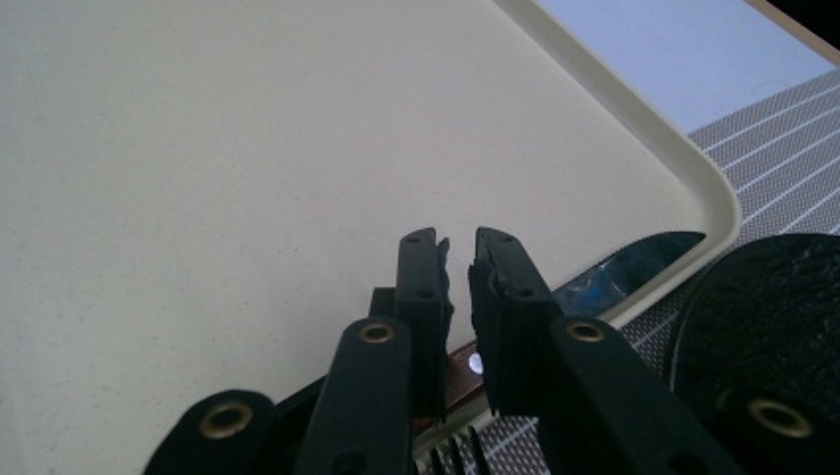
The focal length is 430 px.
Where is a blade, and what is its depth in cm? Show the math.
Position in the image: (593, 291)
Edges: (620, 251), (641, 284)
Size in the image = √((641 − 620)² + (284 − 251)²) = 39 px
Real size ≈ 1.4 cm
Distance from the camera = focal length × real size / size in the image = 430 × 1.4 / 39 = 15.4 cm
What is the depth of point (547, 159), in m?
0.185
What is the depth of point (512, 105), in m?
0.199
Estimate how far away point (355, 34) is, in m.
0.204
